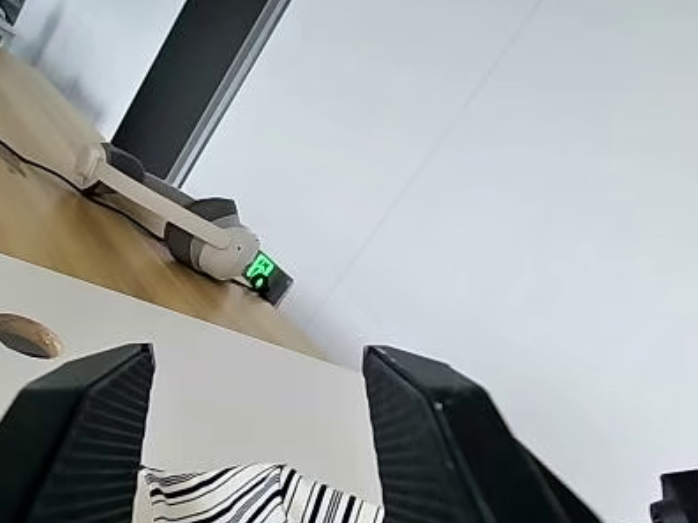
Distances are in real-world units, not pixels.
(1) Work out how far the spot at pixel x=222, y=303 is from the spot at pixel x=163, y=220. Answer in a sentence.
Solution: Measured point to point, the spot at pixel x=222, y=303 and the spot at pixel x=163, y=220 are 22.1 cm apart.
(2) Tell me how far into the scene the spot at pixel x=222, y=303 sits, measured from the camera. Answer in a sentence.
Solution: In camera coordinates, the spot at pixel x=222, y=303 has a depth of 70.6 cm.
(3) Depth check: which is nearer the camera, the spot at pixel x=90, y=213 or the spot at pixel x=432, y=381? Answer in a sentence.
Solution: Of the spot at pixel x=90, y=213 and the spot at pixel x=432, y=381, the camera is closer to the spot at pixel x=432, y=381.
